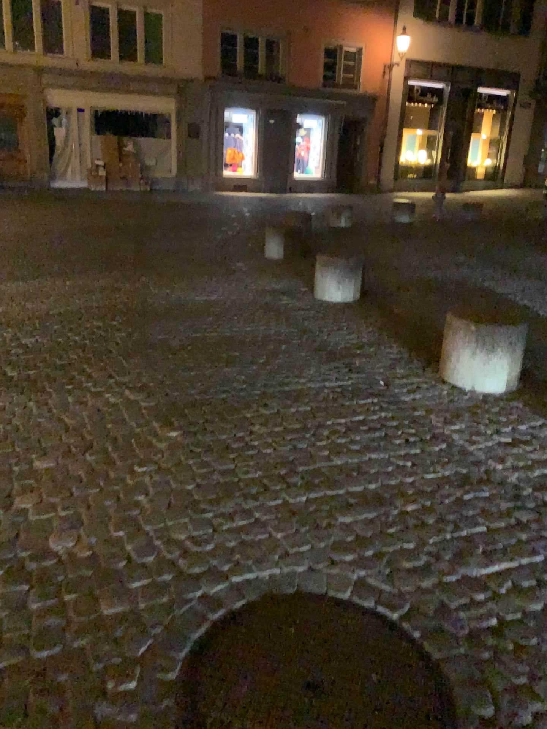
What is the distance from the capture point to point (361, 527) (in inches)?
92.3

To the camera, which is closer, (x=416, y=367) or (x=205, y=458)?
(x=205, y=458)

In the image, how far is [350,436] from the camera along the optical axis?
10.1 ft

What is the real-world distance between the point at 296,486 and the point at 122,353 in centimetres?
191

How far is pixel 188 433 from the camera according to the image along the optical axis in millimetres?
2990

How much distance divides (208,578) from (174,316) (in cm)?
315

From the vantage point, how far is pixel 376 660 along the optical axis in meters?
1.73

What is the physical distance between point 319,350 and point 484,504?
1.98 metres

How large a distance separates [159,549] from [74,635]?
44cm

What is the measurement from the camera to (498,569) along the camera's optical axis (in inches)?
84.4

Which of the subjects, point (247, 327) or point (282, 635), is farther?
point (247, 327)

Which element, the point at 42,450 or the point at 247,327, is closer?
the point at 42,450

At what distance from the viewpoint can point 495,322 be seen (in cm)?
386

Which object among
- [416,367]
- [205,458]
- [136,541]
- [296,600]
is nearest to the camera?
[296,600]

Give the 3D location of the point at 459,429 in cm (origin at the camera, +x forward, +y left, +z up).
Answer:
(324, -100, -39)

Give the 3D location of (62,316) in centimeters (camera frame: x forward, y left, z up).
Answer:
(474, 165, 32)

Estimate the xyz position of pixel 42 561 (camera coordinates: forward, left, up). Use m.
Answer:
(2.06, 0.78, -0.70)

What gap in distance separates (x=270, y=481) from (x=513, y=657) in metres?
1.16

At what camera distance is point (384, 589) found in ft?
6.61

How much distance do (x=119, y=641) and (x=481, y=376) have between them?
2747 mm

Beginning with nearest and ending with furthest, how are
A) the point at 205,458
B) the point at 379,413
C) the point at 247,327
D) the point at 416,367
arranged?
the point at 205,458 → the point at 379,413 → the point at 416,367 → the point at 247,327

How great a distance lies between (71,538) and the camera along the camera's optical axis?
2.17 metres

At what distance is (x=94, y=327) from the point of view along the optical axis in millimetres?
4520
